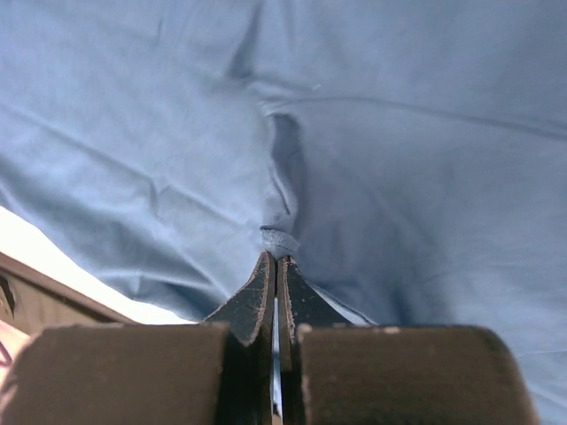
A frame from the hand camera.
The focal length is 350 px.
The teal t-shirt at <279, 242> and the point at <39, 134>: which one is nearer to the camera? The teal t-shirt at <279, 242>.
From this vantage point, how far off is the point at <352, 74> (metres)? About 0.161 m.
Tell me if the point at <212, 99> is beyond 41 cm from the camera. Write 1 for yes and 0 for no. 0
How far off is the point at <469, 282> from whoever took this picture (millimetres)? About 189 mm.
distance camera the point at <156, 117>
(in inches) About 8.5 in.
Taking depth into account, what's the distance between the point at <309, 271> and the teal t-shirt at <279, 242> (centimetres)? About 3.1 cm.
